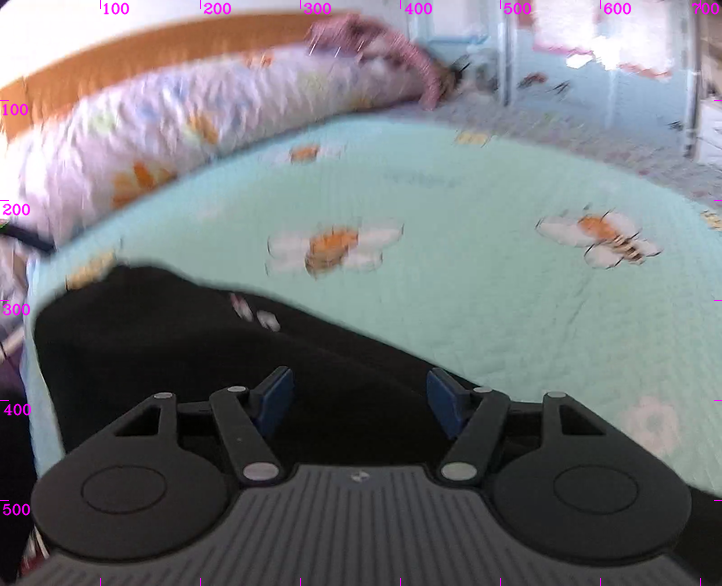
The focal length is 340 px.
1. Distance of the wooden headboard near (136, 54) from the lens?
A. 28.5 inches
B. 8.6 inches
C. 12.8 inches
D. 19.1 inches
A
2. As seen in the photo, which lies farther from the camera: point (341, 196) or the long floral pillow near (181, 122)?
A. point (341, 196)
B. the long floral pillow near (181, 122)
B
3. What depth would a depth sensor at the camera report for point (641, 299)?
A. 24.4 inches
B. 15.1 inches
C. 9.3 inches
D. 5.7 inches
C
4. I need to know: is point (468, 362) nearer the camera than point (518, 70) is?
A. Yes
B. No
A
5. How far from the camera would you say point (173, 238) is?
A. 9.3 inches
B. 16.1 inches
B
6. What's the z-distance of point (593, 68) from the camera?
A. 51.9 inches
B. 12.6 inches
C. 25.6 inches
A
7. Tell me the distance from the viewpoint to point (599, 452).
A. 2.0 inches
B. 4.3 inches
A
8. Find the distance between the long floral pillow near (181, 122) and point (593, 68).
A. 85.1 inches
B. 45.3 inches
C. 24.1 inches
A
